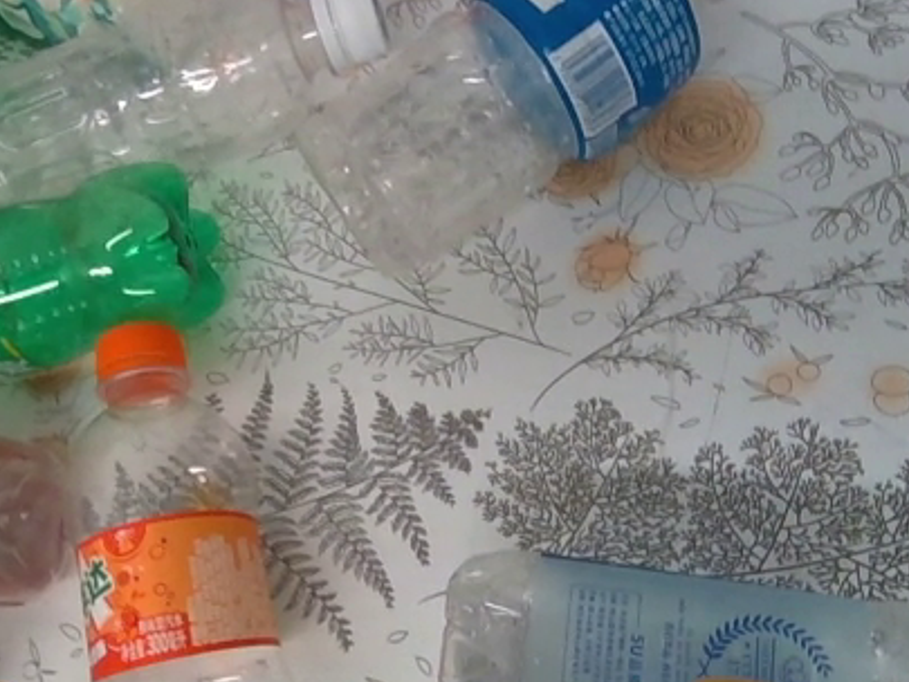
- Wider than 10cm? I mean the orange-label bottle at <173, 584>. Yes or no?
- No.
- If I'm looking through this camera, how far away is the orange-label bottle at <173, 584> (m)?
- 0.251m.
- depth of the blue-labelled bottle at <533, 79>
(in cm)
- 26.2cm.
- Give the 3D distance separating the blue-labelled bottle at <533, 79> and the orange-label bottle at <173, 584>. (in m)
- 0.181m.
